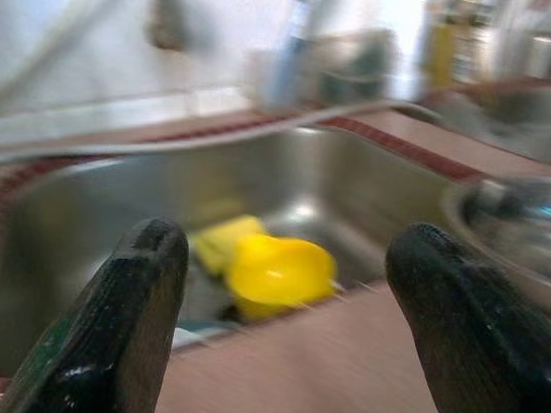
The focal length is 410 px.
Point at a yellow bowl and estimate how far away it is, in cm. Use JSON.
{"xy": [277, 275], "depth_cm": 45.4}
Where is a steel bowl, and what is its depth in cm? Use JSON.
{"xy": [522, 221], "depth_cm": 27.7}
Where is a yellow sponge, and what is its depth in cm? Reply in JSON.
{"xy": [216, 241], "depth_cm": 53.4}
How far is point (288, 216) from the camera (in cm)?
58.9
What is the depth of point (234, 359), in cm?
19.6
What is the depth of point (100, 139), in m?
0.511
